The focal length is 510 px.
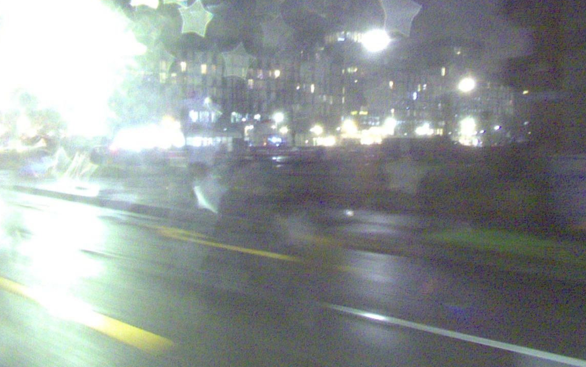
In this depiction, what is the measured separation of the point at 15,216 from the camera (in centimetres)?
1032

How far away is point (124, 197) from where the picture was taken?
13238 mm

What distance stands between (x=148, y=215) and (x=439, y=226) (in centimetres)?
605

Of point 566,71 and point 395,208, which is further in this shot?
point 566,71

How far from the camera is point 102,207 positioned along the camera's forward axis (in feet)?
38.3

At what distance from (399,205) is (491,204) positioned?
5.66 feet

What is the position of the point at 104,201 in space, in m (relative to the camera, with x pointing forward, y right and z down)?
(12.00, -4.59, 0.45)

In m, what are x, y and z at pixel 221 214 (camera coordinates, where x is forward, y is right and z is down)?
(9.83, -1.40, 0.57)

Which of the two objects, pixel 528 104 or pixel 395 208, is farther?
pixel 528 104

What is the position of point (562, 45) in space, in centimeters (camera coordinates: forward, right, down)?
(1903, 947, -481)

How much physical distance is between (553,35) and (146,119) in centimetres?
5935

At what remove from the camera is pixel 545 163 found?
1960cm

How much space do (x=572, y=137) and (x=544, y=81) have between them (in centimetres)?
214

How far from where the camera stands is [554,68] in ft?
63.0

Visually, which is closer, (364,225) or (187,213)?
(187,213)

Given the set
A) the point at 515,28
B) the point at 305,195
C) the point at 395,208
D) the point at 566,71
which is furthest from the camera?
the point at 515,28

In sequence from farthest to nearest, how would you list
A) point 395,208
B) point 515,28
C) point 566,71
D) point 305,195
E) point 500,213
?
point 515,28
point 566,71
point 305,195
point 395,208
point 500,213

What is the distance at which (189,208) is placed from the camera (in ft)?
35.6

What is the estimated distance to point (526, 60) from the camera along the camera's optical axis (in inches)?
820

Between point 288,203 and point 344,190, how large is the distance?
1.40 metres

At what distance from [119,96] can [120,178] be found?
1850 inches

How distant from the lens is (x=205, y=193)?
14663mm

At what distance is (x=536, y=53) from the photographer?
19.5 meters
